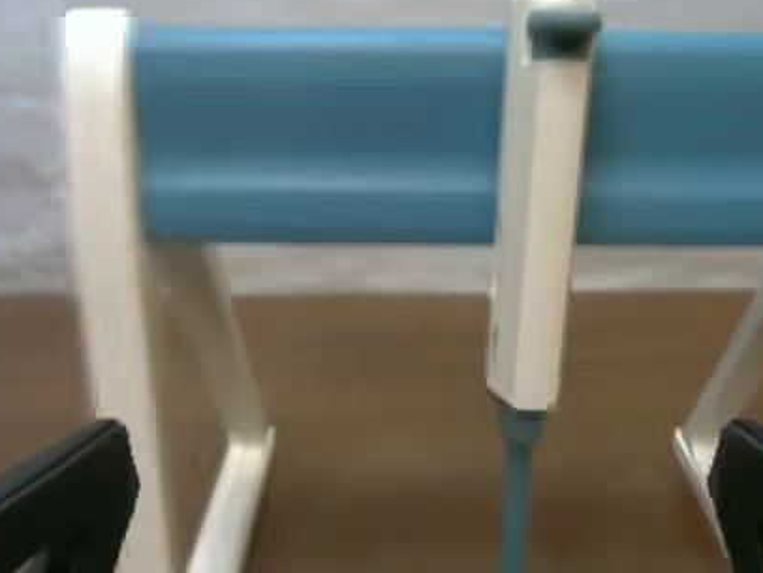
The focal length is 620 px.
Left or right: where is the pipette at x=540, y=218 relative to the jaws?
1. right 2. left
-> 1
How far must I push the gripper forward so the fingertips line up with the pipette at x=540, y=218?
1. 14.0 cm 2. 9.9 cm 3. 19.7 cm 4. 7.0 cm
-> 2
